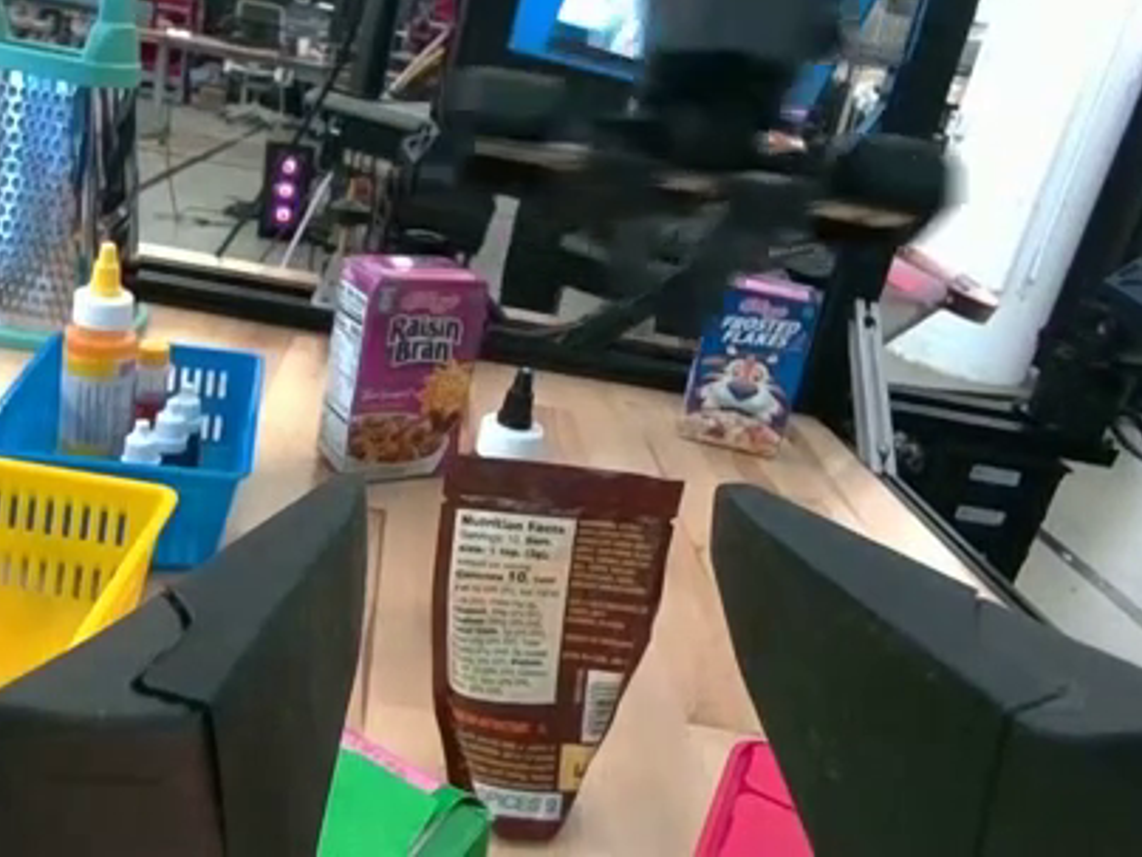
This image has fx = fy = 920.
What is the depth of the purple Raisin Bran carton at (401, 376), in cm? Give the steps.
True span ≈ 13.7 cm
Opposite edges: (386, 476), (420, 258)
Span in pixels = √((420 − 386)² + (476 − 258)²) = 221 px
Distance = focal length × true span ÷ span in pixels = 920 × 13.7 ÷ 221 = 57.0 cm
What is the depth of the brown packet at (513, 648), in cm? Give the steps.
True span ≈ 6.7 cm
Opposite edges: (432, 638), (634, 665)
Span in pixels = √((634 − 432)² + (665 − 638)²) = 204 px
Distance = focal length × true span ÷ span in pixels = 920 × 6.7 ÷ 204 = 30.2 cm
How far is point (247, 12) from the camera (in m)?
3.700
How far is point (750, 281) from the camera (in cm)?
73.0
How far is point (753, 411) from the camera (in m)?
0.743
